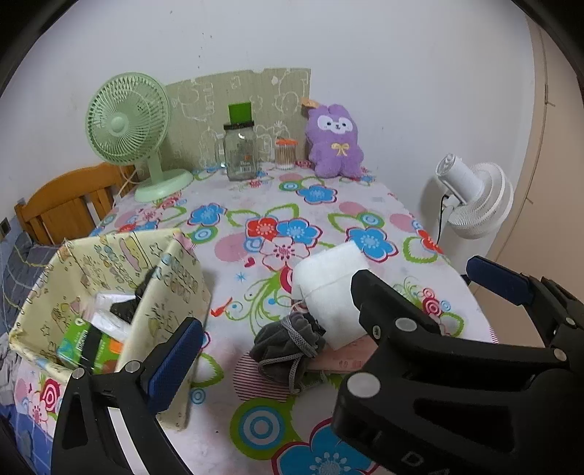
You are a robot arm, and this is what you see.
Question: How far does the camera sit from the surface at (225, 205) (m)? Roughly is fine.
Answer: 0.41 meters.

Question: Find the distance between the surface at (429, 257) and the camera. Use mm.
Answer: 296 millimeters.

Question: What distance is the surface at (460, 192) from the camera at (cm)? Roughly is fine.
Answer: 53 centimeters.

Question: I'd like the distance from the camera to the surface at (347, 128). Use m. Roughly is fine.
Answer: 0.48 meters.

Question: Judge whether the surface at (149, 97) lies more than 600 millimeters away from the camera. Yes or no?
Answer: No.

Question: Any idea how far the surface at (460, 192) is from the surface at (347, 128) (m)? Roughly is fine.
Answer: 0.40 meters.

